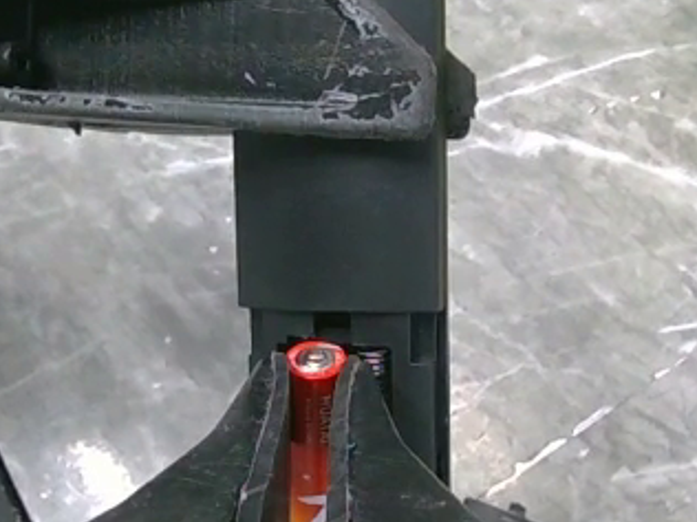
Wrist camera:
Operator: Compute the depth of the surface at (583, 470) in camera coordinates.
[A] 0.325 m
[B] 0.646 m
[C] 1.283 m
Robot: A
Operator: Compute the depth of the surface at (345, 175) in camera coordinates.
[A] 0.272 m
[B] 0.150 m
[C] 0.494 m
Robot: B
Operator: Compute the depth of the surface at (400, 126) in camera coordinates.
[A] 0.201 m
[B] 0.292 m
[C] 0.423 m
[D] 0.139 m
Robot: D
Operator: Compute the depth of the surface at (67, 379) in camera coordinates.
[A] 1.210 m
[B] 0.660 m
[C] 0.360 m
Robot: C
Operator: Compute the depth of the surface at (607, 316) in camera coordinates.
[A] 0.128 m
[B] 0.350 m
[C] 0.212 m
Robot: B
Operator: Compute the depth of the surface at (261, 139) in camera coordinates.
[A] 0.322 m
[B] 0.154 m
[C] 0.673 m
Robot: B
